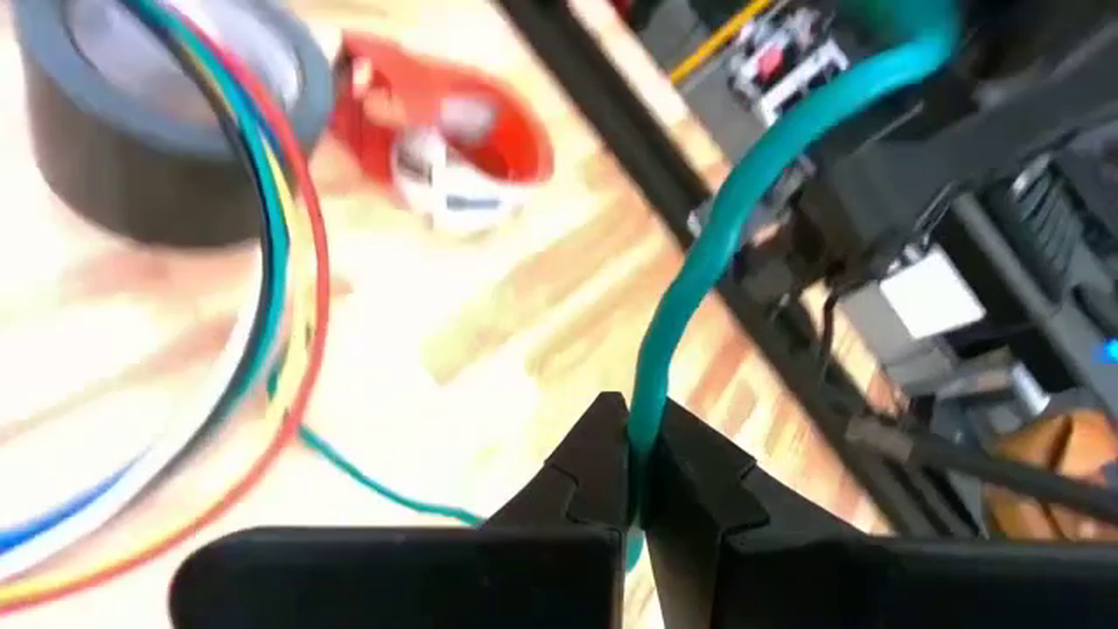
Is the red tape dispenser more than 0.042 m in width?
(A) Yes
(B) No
A

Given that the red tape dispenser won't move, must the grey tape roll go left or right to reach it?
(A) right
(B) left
A

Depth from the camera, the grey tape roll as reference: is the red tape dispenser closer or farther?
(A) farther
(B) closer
A

